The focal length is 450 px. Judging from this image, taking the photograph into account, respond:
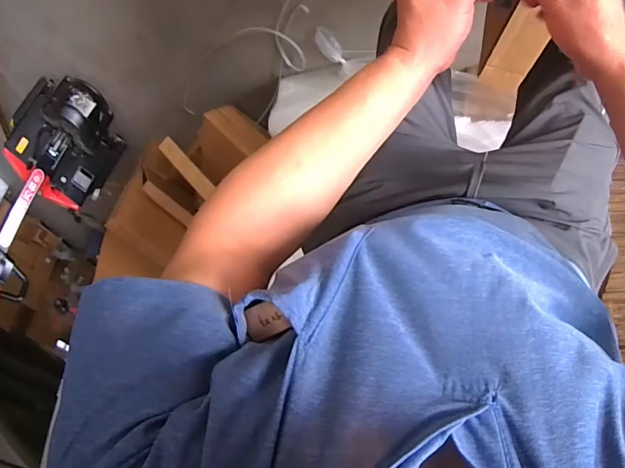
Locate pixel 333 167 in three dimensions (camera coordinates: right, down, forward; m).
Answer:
(0.018, -0.055, 0.376)

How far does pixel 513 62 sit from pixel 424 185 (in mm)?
199

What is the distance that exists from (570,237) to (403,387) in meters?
0.372

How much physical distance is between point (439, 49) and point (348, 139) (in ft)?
0.353

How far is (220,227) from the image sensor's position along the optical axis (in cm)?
36.2

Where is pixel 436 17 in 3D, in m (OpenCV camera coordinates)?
(0.095, -0.173, 0.320)

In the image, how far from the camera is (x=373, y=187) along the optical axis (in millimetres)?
560

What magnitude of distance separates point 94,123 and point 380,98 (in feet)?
6.912

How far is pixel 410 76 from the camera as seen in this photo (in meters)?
0.347

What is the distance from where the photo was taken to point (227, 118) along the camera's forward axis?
5.338 ft

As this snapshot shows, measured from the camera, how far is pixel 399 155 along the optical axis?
0.578 m

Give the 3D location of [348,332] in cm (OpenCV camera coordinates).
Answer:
(1.9, 5.8, 26.1)

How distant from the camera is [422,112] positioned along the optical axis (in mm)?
610

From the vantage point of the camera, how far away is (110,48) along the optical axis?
1.770m

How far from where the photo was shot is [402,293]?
0.931 ft

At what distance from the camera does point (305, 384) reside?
23.8 cm
